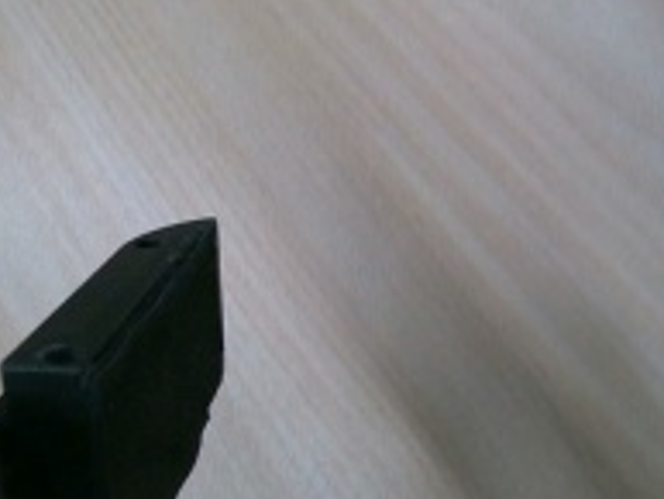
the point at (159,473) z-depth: 8.3 cm
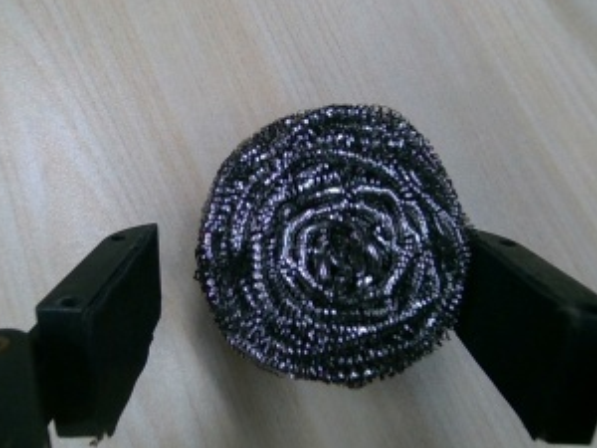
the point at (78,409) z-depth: 6.4 cm
